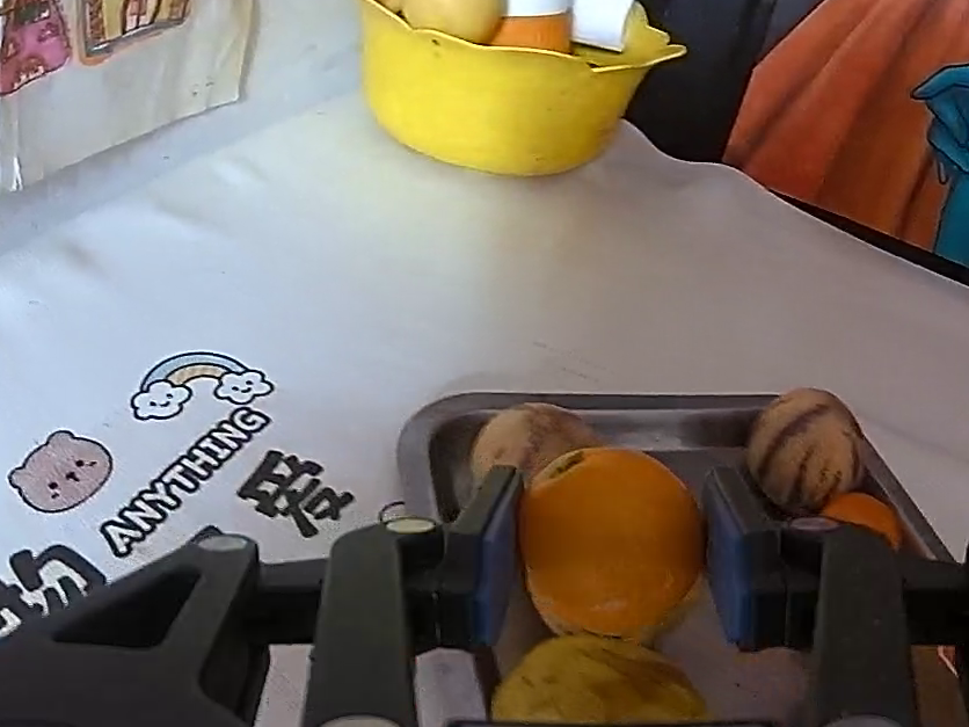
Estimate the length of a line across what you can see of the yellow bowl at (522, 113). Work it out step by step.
Physical size ~ 16.7 cm
Edges: (363, 65), (632, 97)
Size in pixels = sqrt((632 - 363)**2 + (97 - 65)**2) = 271 px
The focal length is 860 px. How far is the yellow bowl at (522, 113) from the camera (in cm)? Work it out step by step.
Distance = focal length * physical size / size in pixels = 860 * 16.7 / 271 = 53.0 cm
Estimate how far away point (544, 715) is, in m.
0.191
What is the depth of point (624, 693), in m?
0.191
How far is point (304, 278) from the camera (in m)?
0.393
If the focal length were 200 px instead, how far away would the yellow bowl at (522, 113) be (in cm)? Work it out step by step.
Distance = focal length * physical size / size in pixels = 200 * 16.7 / 271 = 12.3 cm
